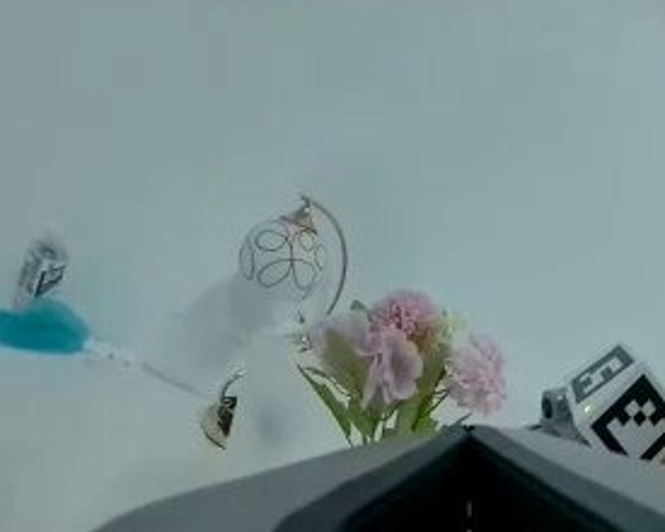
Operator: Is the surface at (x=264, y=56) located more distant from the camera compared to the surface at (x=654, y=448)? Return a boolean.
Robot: True
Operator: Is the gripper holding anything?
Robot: Nothing that can be seen
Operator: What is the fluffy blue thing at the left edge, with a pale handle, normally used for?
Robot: Dusting or cleaning
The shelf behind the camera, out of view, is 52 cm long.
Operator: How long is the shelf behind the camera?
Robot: The shelf behind the camera is 52 cm long.
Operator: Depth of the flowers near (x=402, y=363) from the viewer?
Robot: 9.2 inches.
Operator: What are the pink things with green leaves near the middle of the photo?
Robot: They are a bunch of pink flowers, which may be artificial.
